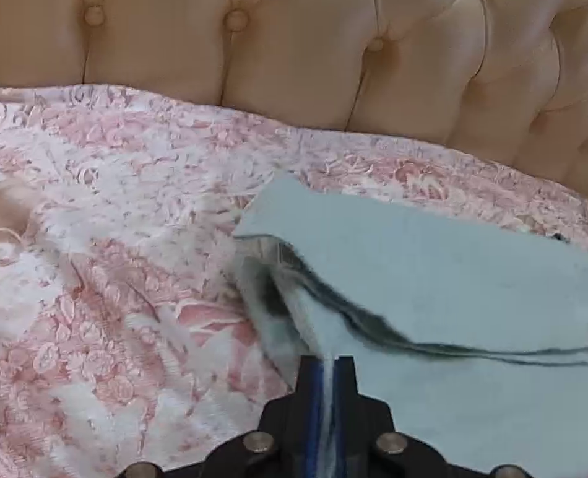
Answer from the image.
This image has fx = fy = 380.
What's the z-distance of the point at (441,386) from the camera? roughly 152 mm
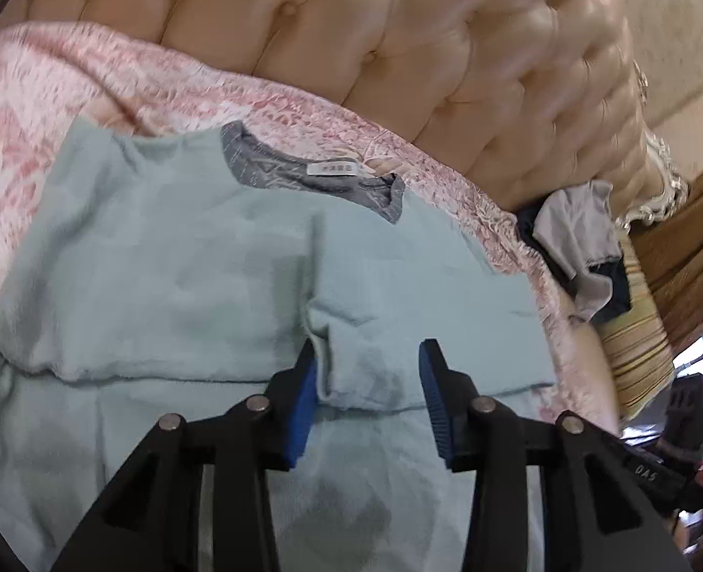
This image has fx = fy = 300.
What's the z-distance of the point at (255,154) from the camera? roughly 214 mm
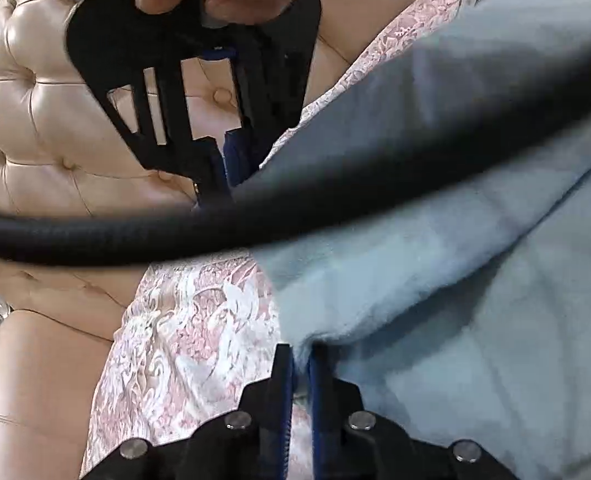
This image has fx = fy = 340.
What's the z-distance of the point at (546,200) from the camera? roughly 106 mm
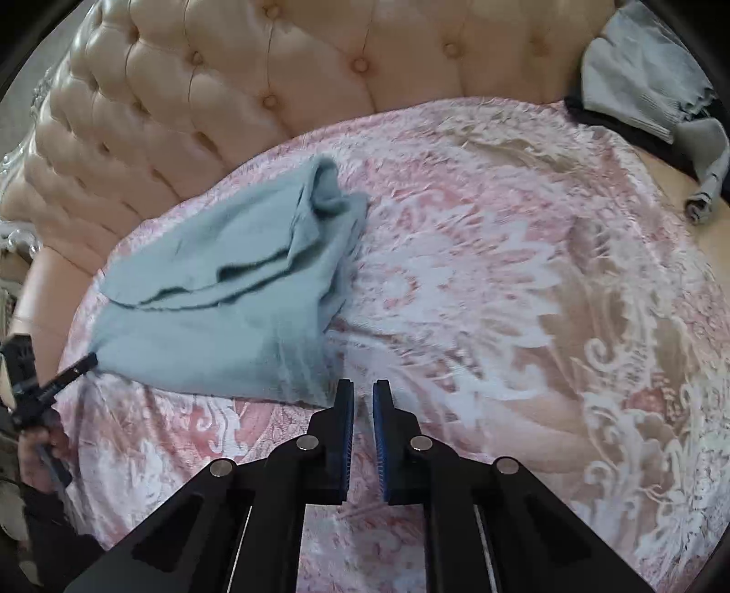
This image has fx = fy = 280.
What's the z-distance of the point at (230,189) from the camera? roughly 360 mm
